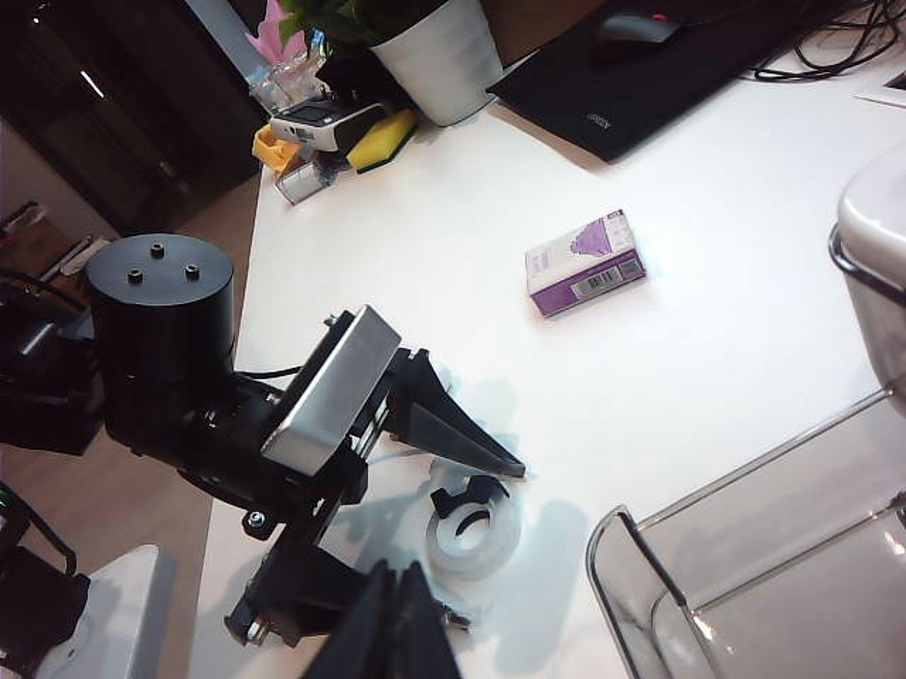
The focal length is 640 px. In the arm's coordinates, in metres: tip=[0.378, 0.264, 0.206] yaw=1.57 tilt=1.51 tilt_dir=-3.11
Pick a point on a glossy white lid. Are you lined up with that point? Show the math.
Glossy white lid: pixel (872, 201)
Spot straight below the gripper: below the picture
Error right in the picture ≈ 0.096 m
Error up in the picture ≈ 0.069 m
Picture right, in the arm's axes = (cos(yaw), sin(yaw)) = (cos(1.57), sin(1.57)) = (0.001, 1.000)
Picture up, in the arm's axes = (-sin(yaw), cos(yaw)) = (-1.000, 0.001)
Move = error right × picture right + error up × picture up = 0.096 × (0.001, 1.000) + 0.069 × (-1.000, 0.001) = (-0.069, 0.096) m
New position = tip + move = (0.378, 0.264) + (-0.069, 0.096) = (0.309, 0.360) m
Distance to move = √((-0.069)² + 0.096²) = 0.118 m
Lined up (within 0.02 m)? 0.118 ≥ 0.02, so no
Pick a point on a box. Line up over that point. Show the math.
Box: pixel (592, 260)
Spot straight below the gripper: below the picture
Error right in the picture ≈ 0.025 m
Error up in the picture ≈ 0.305 m
Picture right, in the arm's axes = (cos(yaw), sin(yaw)) = (cos(1.57), sin(1.57)) = (0.001, 1.000)
Picture up, in the arm's axes = (-sin(yaw), cos(yaw)) = (-1.000, 0.001)
Move = error right × picture right + error up × picture up = 0.025 × (0.001, 1.000) + 0.305 × (-1.000, 0.001) = (-0.305, 0.025) m
New position = tip + move = (0.378, 0.264) + (-0.305, 0.025) = (0.073, 0.289) m
Distance to move = √((-0.305)² + 0.025²) = 0.306 m
Lined up already (within 0.02 m)? 0.306 ≥ 0.02, so no
